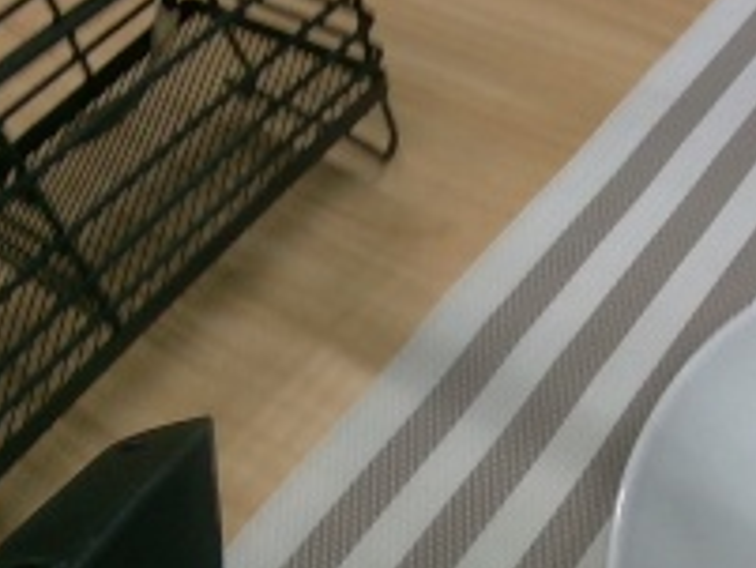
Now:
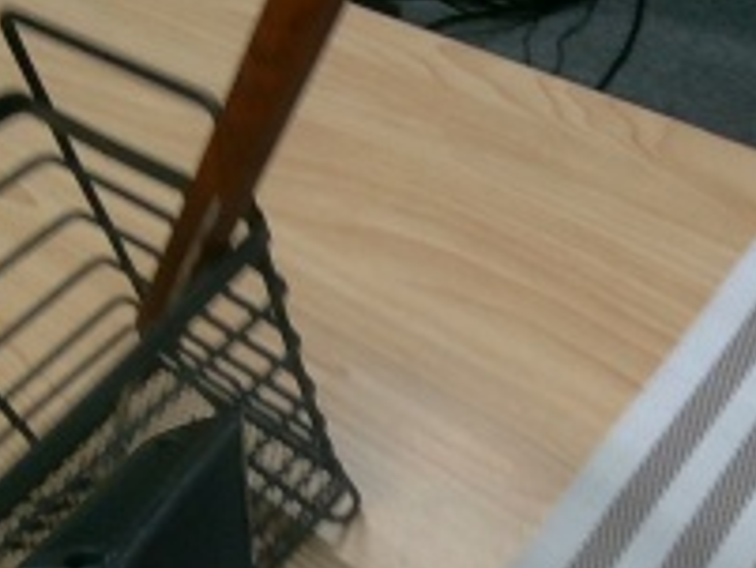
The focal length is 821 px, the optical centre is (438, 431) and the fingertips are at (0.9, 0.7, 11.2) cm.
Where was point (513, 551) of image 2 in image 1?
[551, 175]
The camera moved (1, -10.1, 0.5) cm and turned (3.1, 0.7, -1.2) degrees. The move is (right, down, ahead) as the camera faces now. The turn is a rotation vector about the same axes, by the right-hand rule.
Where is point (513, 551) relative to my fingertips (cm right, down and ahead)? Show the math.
In image 1: (551, 175)
Lens distortion: small
Without the rotation = (551, 175) rotated by (-3.1, -0.7, 1.2) degrees = (544, 226)
Parallax in y = 226 - 551 = -325 px
Pixels from centre = 226 - 431 = -205 px
Depth = (focal length * move down - pixels from centre * move ahead) / parallax = (821 * (-10.1) - (-205) * 0.5) / (-325) = (-8292.1 - (-102.5)) / (-325) = -8189.6 / (-325) = 25.2 cm
Right of the camera = (x - centre x) * depth / focal length = (513 - 438) * 25.2 / 821 = 2.3 cm
Down from the camera = (y - centre y) * depth / focal length = (551 - 431) * 25.2 / 821 = 3.7 cm
From the fingertips = (right, down, depth) - fingertips = (2.3, 3.7, 25.2) - (0.9, 0.7, 11.2) = (1.4, 3.0, 14.0) cm
Is that point where the fingertips would close? no
